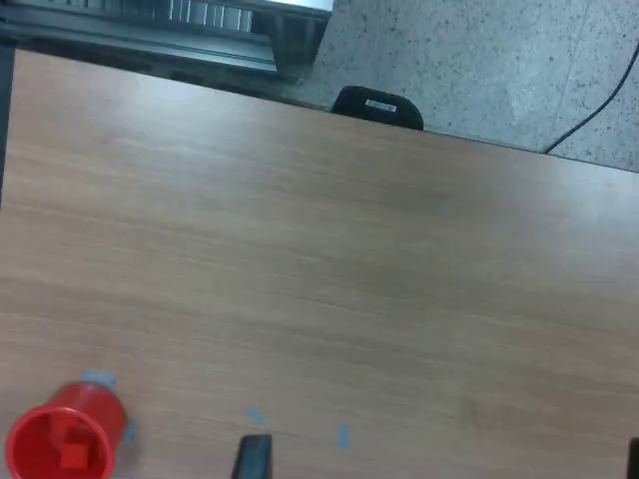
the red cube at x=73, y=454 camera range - 23 inches
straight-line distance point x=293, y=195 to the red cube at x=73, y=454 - 13 inches
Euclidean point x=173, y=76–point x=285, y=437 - 33 inches
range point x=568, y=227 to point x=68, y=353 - 20 inches
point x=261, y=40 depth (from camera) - 43 inches
